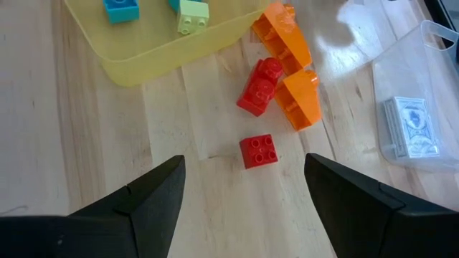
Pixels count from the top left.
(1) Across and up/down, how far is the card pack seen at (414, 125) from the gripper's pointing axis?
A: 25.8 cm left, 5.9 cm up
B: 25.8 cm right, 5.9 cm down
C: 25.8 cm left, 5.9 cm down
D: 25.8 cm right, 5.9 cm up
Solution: B
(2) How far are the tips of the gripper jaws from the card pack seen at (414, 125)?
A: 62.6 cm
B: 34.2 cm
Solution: B
